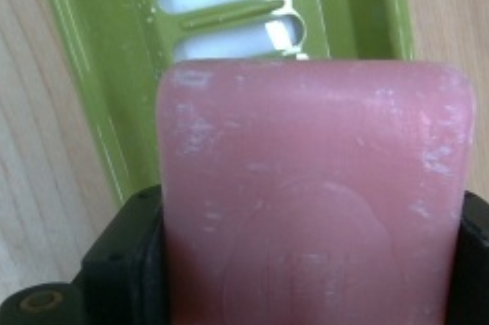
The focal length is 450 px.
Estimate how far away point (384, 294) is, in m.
0.073
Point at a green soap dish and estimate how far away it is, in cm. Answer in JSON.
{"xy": [154, 11], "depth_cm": 13.6}
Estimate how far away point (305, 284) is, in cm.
7.2
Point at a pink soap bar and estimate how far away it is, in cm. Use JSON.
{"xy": [313, 148], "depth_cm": 6.6}
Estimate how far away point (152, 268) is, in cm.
7.2
